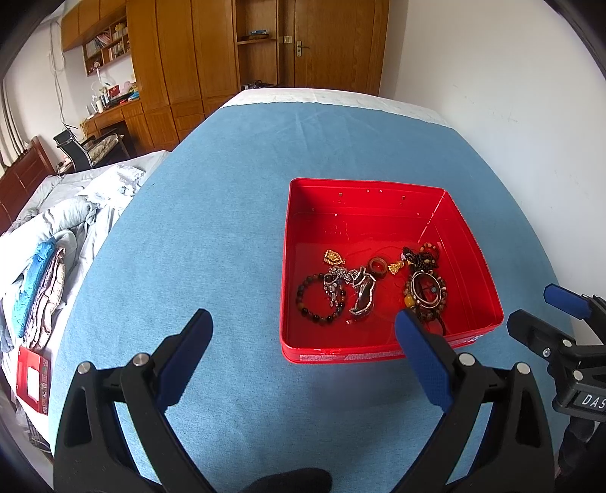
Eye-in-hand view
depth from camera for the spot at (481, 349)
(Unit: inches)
Looks like 8.6 inches.

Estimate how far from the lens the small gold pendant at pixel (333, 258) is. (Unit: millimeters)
Maybe 305 millimeters.

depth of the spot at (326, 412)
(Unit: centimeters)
Its depth is about 19.0 centimeters.

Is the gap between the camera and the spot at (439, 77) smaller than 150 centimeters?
Yes.

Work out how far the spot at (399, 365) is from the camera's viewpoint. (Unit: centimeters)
Roughly 21.9 centimeters.

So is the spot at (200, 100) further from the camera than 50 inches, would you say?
Yes.

